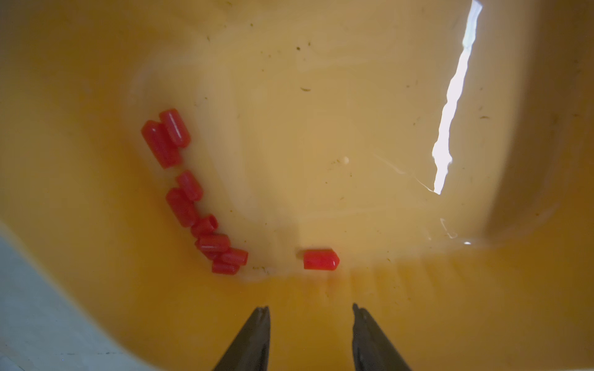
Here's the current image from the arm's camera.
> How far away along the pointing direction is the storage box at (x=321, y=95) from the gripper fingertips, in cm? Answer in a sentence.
Depth-wise, along the approach, the storage box at (x=321, y=95) lies in front of the fingers by 4.8cm.
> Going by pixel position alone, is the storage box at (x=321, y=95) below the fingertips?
No.
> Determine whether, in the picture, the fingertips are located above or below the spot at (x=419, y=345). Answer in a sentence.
In the picture, the fingertips are above the spot at (x=419, y=345).
